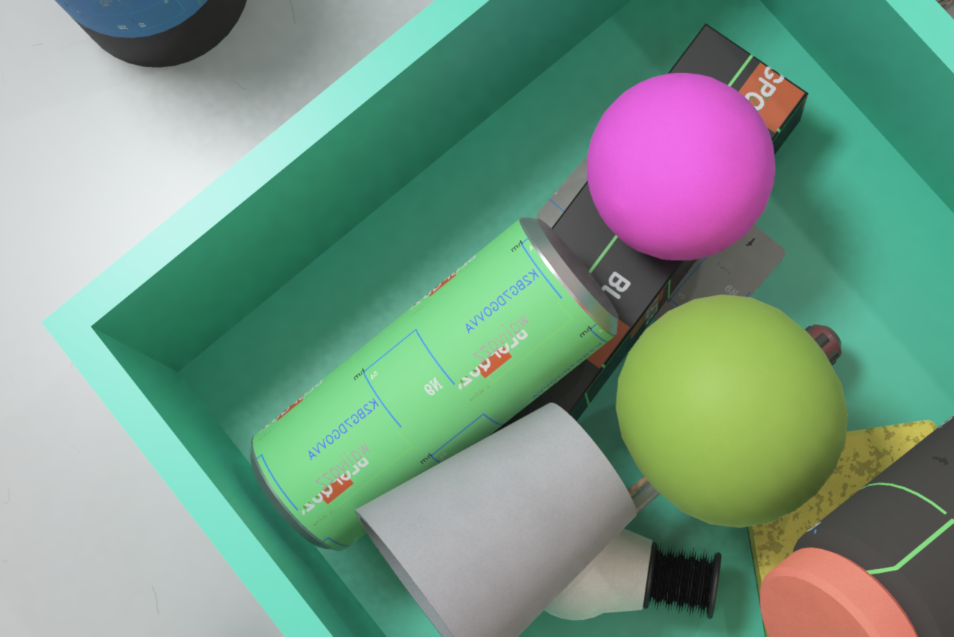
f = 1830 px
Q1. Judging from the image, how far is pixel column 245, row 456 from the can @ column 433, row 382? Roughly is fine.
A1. around 13cm

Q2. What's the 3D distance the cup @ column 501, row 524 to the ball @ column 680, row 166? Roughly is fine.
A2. around 14cm

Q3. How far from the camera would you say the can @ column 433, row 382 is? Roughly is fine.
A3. around 63cm

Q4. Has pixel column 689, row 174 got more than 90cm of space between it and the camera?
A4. no

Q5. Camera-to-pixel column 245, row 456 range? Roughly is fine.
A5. around 73cm

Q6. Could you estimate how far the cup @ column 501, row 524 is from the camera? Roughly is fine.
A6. around 60cm

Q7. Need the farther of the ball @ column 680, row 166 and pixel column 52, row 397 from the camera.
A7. pixel column 52, row 397

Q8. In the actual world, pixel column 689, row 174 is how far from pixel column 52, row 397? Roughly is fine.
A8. around 28cm

